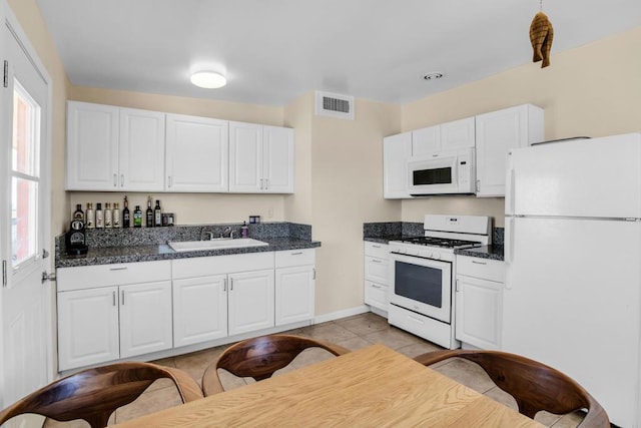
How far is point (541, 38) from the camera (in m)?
1.449
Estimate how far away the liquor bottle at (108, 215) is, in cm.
333.0
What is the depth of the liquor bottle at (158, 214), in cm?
355.7
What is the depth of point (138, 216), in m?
3.463
